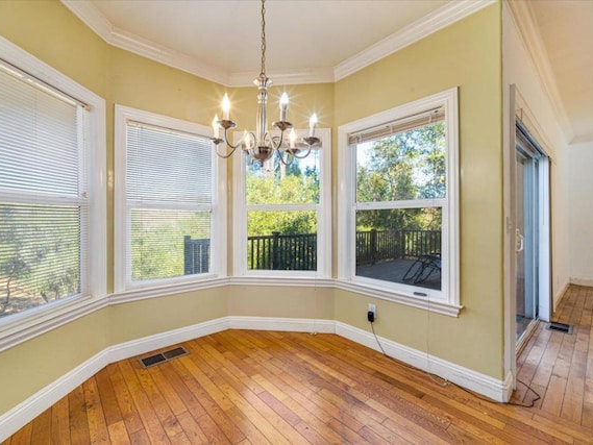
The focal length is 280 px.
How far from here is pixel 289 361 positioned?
2.39 metres

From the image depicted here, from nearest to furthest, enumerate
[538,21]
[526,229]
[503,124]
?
[503,124]
[538,21]
[526,229]

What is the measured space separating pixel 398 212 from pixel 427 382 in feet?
4.38

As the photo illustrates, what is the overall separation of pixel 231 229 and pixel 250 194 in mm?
427

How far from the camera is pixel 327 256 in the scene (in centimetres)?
295

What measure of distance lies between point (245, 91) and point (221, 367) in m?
2.67

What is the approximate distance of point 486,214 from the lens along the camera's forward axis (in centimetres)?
196

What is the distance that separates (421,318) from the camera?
2299 mm

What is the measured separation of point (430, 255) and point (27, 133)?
2938 millimetres

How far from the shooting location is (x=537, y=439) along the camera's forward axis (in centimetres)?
158

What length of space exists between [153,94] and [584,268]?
7.35 meters

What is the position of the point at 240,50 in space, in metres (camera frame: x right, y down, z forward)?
(-0.52, -1.57, 2.58)

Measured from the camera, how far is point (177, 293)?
2.68 meters

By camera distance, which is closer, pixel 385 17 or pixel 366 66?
pixel 385 17

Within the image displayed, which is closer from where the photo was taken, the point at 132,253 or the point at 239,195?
the point at 132,253

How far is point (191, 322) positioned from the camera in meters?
2.78

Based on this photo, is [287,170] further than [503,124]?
Yes

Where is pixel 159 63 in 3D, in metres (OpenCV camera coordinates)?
(-1.25, -1.46, 2.56)

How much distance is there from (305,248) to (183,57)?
7.23ft

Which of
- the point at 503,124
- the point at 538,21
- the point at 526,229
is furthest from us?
the point at 526,229

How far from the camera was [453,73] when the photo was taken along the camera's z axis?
2.11 meters

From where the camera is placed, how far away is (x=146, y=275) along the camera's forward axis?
2549 mm

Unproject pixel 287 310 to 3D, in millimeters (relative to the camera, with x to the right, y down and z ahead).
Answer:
(-105, 930, 3000)
